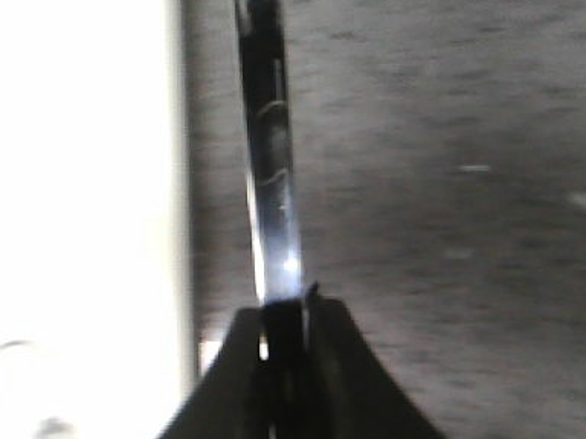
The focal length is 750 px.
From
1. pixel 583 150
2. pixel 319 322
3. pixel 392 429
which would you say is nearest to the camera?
pixel 392 429

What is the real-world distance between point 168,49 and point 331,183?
0.059 meters

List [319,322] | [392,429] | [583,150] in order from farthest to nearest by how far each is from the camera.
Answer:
[583,150]
[319,322]
[392,429]

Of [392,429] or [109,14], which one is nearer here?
[392,429]

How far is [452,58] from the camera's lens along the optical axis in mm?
207

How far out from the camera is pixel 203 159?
0.214m

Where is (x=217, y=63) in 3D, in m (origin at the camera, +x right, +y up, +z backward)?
(-0.022, 0.045, -0.213)

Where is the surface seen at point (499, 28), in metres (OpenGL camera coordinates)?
(0.057, 0.053, -0.205)

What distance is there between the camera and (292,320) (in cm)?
10.7

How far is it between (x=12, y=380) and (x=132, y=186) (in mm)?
66

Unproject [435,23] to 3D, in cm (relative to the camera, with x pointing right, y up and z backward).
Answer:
(4.0, 5.5, -20.7)

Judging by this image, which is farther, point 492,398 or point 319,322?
point 492,398

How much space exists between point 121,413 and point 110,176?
0.067 metres

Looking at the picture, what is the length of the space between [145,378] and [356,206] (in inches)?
3.03

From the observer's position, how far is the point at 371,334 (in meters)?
0.213

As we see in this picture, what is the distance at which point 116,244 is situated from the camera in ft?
0.709

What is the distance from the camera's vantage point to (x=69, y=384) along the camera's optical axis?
0.720ft

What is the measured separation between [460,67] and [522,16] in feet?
0.072

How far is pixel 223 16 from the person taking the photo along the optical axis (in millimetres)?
213

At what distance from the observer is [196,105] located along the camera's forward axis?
0.213m

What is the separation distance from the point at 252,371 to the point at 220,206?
0.123m

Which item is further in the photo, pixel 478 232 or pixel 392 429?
pixel 478 232

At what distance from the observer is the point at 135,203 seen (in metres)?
0.215
